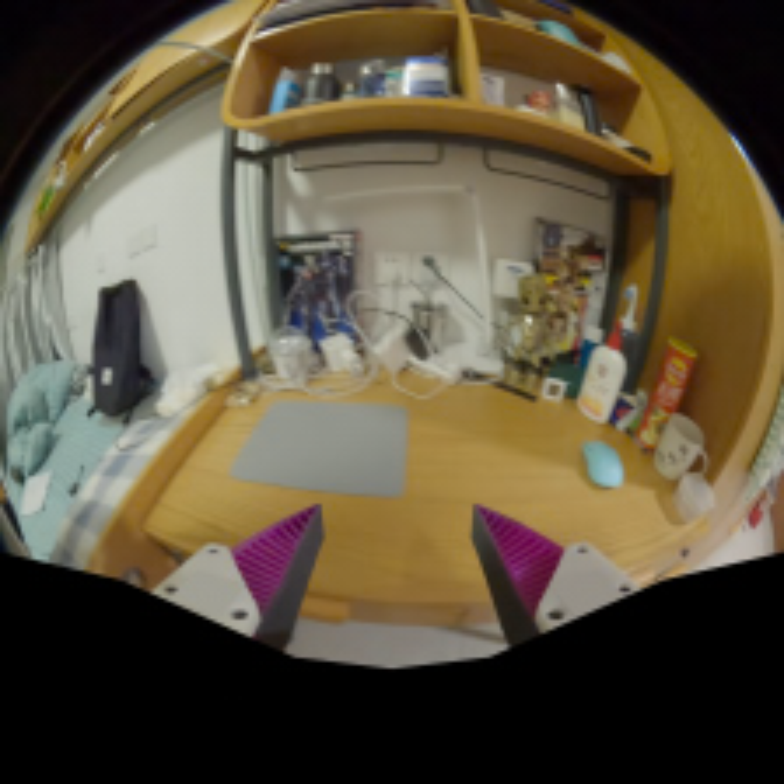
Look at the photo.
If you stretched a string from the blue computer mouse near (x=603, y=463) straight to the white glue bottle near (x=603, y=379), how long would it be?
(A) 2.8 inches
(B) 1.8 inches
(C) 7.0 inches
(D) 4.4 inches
(C) 7.0 inches
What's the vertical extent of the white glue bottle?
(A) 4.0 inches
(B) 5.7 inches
(B) 5.7 inches
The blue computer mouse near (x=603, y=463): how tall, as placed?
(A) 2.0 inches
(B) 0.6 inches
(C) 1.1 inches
(C) 1.1 inches
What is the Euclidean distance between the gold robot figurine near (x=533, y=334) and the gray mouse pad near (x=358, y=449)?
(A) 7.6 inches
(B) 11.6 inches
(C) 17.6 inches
(C) 17.6 inches
